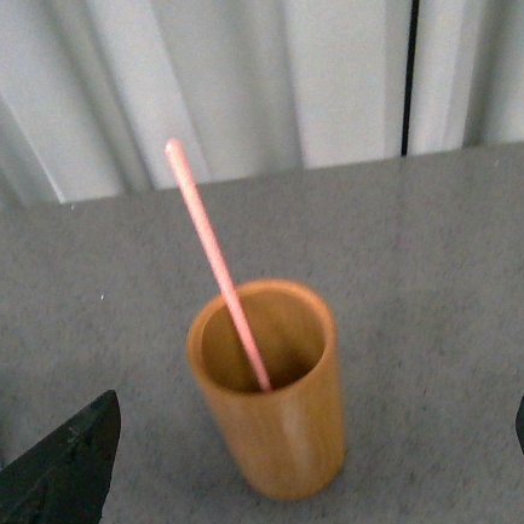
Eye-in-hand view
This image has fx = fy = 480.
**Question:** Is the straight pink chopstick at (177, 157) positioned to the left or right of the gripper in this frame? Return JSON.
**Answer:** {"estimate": "left"}

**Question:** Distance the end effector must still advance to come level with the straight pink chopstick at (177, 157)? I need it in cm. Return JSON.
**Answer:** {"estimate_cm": 17.9}

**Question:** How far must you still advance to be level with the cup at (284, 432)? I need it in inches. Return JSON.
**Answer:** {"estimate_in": 4.3}

